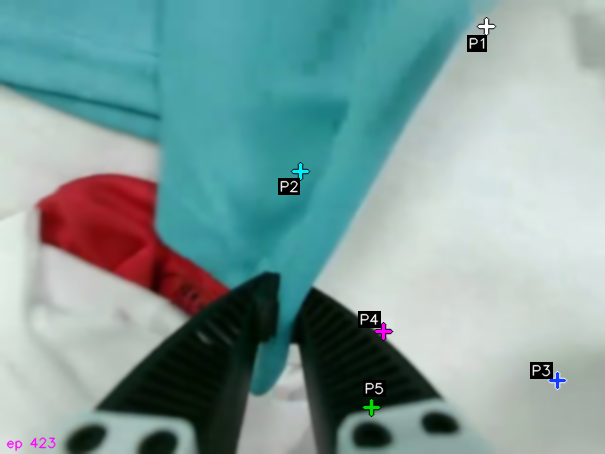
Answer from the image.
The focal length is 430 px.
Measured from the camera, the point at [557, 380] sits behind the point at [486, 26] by 42 millimeters.
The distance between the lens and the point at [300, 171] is 142 millimeters.
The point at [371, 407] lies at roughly 81 millimeters from the camera.
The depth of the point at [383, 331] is 172 millimeters.
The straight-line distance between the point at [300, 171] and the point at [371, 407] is 82 millimeters.
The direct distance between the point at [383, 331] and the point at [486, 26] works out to 113 millimeters.
